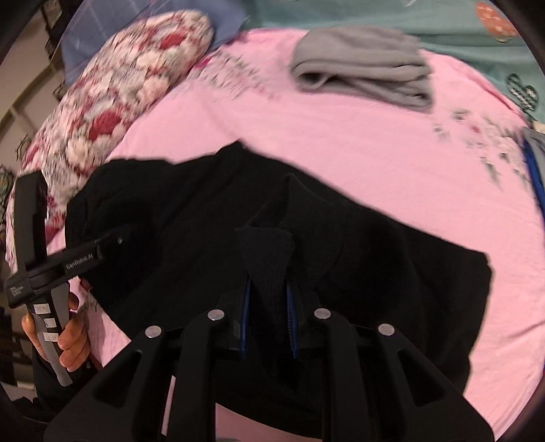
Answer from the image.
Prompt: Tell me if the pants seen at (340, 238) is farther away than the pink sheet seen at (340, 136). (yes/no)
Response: no

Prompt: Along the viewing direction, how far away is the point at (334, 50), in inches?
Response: 8 inches, roughly.

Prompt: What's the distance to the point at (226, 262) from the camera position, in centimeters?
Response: Its depth is about 17 centimeters.

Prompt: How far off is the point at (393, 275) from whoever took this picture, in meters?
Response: The depth is 0.14 meters.

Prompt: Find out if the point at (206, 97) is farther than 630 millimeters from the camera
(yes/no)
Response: no

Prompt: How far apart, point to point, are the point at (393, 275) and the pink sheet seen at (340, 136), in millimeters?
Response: 164 millimeters

